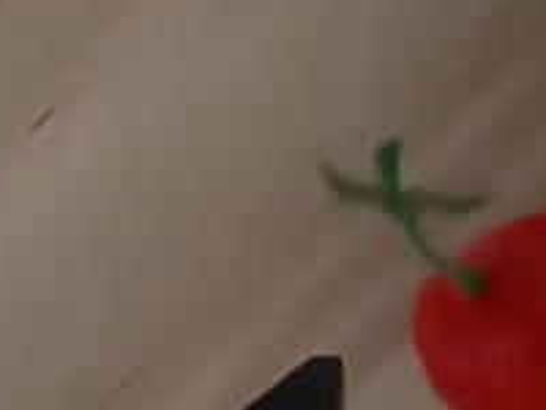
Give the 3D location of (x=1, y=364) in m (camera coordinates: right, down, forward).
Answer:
(-0.055, 0.033, 0.192)

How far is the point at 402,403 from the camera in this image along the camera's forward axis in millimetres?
171

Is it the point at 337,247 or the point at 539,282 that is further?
the point at 337,247

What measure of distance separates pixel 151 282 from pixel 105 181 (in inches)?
0.91

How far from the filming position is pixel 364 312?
17.5 centimetres

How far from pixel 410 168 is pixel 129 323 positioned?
0.066 metres

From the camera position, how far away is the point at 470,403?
14.8cm

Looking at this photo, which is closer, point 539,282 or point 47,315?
point 539,282

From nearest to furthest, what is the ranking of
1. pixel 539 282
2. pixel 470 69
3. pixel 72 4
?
pixel 539 282
pixel 470 69
pixel 72 4

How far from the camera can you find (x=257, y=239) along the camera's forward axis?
0.181 m

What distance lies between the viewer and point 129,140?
0.623 ft

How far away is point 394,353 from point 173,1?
3.37 inches

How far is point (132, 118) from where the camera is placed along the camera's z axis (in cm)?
19.0

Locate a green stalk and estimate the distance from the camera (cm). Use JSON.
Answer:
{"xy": [427, 244], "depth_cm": 17.2}

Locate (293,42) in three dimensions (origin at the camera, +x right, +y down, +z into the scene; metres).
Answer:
(0.005, -0.033, 0.183)

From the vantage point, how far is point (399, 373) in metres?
0.172

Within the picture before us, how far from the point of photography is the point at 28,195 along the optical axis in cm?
19.4

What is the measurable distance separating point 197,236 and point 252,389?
0.033 m
